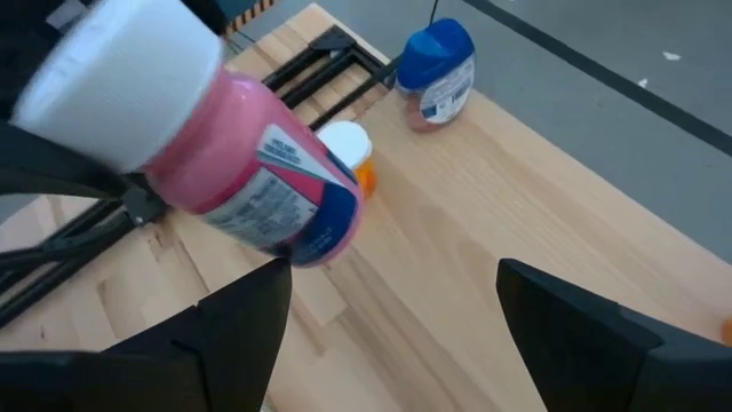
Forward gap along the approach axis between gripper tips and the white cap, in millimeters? 191mm
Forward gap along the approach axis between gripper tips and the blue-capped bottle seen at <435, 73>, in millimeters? 219mm
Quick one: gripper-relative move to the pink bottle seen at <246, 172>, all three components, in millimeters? left by 36mm / up by 35mm / back by 18mm
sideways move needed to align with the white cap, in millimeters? left by 22mm
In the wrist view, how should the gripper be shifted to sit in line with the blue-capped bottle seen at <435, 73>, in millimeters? right by 46mm / up by 52mm
